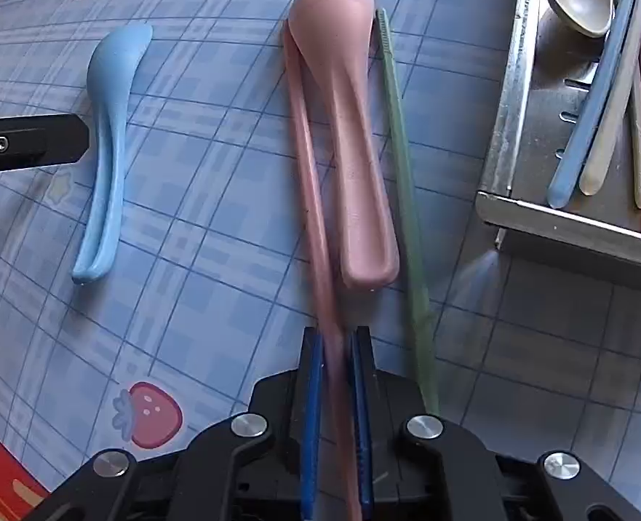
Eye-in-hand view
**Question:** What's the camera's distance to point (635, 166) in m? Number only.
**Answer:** 0.120

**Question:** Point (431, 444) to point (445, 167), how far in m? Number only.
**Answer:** 0.095

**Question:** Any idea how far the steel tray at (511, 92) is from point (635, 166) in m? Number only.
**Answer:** 0.062

